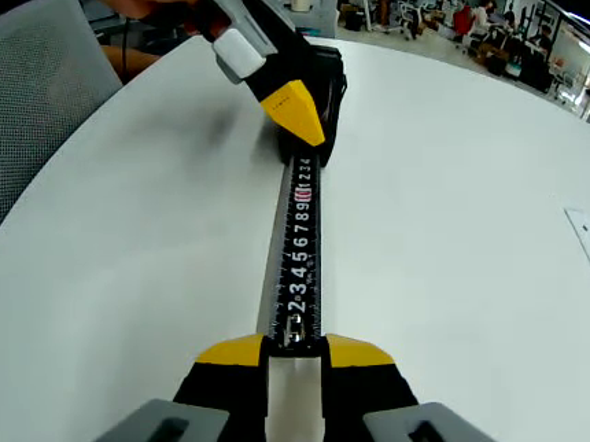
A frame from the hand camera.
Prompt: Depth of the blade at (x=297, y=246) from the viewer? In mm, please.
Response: The camera is 160 millimeters from the blade at (x=297, y=246).

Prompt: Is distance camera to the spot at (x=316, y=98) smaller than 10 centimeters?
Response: No.

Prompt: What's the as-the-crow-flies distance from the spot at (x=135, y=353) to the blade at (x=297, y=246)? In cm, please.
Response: The distance is about 11.0 centimeters.

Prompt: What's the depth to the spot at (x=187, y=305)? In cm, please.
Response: Somewhere near 15.0 centimeters.

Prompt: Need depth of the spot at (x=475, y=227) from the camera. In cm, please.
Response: Around 20.3 centimeters.

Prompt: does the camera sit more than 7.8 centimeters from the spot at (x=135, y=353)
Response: Yes.

